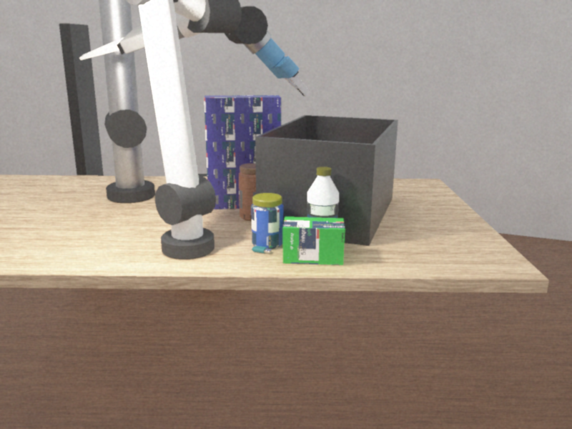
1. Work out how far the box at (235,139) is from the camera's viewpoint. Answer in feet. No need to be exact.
4ft
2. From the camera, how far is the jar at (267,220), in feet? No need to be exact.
4ft
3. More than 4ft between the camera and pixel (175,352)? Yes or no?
yes
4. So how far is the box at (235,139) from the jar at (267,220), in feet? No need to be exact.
1ft
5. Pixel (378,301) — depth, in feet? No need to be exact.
8ft
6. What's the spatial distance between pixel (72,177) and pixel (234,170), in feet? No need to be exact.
2ft
